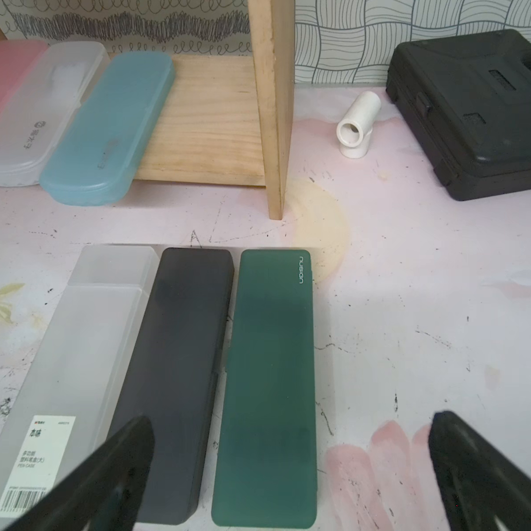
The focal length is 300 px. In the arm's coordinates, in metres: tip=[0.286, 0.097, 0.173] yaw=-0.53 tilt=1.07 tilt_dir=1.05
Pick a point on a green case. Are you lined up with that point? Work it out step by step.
Green case: pixel (264, 491)
Where the gripper would land if it went straight down: (291, 458)
Gap right in the image ≈ -0.019 m
Gap up in the image ≈ -0.018 m
Image right, in the arm's axes = (cos(yaw), sin(yaw)) = (cos(-0.53), sin(-0.53)) = (0.863, -0.506)
Image up, in the arm's axes = (-sin(yaw), cos(yaw)) = (0.506, 0.863)
Move = gap right × image right + gap up × image up = -0.019 × (0.863, -0.506) + (-0.018) × (0.506, 0.863) = (-0.026, -0.006) m
Goal = tip + move = (0.286, 0.097) + (-0.026, -0.006) = (0.260, 0.091) m
Length of the move = √((-0.026)² + (-0.006)²) = 0.027 m
Lined up (within 0.02 m)? 0.027 ≥ 0.02, so no
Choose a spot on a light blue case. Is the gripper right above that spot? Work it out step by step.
Light blue case: pixel (87, 174)
Where the gripper would land if it went straight down: (291, 458)
Gap right in the image ≈ -0.182 m
Gap up in the image ≈ 0.194 m
Image right, in the arm's axes = (cos(yaw), sin(yaw)) = (cos(-0.53), sin(-0.53)) = (0.863, -0.506)
Image up, in the arm's axes = (-sin(yaw), cos(yaw)) = (0.506, 0.863)
Move = gap right × image right + gap up × image up = -0.182 × (0.863, -0.506) + 0.194 × (0.506, 0.863) = (-0.059, 0.260) m
Goal = tip + move = (0.286, 0.097) + (-0.059, 0.260) = (0.227, 0.357) m
Length of the move = √((-0.059)² + 0.260²) = 0.267 m
Lined up (within 0.02 m)? 0.267 ≥ 0.02, so no
